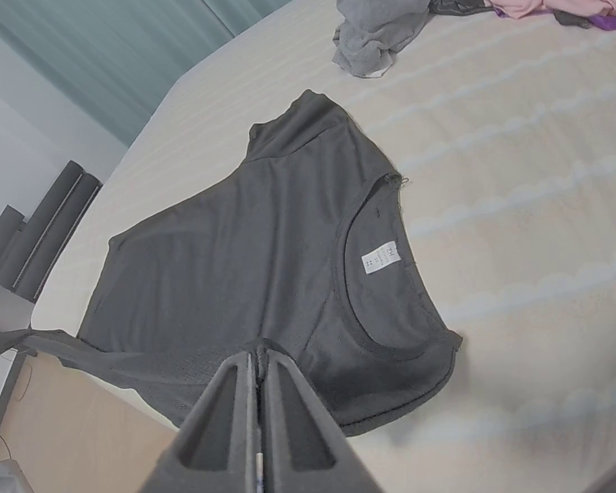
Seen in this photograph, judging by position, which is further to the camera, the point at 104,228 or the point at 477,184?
the point at 104,228

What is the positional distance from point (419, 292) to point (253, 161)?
0.993ft

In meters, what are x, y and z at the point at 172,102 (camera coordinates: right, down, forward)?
(-0.579, -0.629, 1.081)

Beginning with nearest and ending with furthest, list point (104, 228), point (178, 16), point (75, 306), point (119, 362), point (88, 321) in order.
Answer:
1. point (119, 362)
2. point (88, 321)
3. point (75, 306)
4. point (104, 228)
5. point (178, 16)

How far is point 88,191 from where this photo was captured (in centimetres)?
195.7

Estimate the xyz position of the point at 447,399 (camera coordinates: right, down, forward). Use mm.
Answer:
(93, 100, 177)

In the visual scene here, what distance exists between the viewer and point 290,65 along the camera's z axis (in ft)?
1.874

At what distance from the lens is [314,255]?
0.288m

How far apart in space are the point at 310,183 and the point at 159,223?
0.320 meters

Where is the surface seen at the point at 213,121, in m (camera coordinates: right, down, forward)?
(-0.222, -0.299, 0.632)

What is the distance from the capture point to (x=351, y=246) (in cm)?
27.6

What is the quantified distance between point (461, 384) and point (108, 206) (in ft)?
3.161

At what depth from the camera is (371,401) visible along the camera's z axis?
0.185 m

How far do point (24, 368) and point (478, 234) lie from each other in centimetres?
293.0

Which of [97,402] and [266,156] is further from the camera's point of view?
[97,402]

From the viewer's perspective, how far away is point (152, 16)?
126.2 centimetres

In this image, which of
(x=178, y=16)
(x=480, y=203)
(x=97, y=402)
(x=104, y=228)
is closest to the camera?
(x=480, y=203)

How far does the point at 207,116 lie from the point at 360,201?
0.587 meters

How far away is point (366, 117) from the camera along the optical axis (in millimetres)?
353

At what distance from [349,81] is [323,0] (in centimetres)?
60.5

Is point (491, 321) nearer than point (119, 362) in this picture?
Yes

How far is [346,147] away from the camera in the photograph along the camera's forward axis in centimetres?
33.4

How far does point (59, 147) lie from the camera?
5.873 ft
